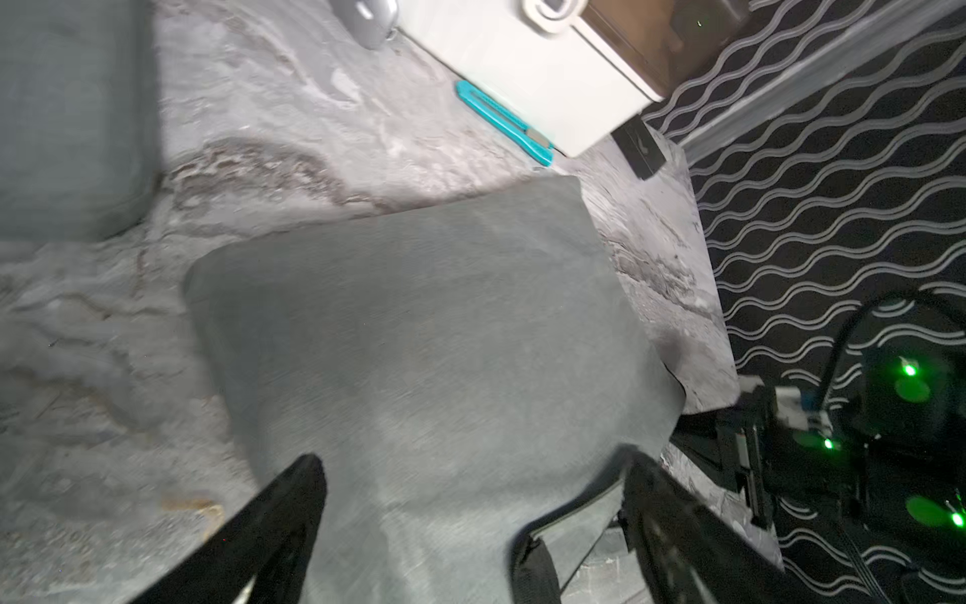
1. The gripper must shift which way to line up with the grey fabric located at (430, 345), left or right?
Pretty sure it's left.
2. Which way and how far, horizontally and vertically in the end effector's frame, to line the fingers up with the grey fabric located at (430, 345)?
It's 0.034m left and 0.056m down.
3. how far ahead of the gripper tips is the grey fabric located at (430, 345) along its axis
About 0.142m.
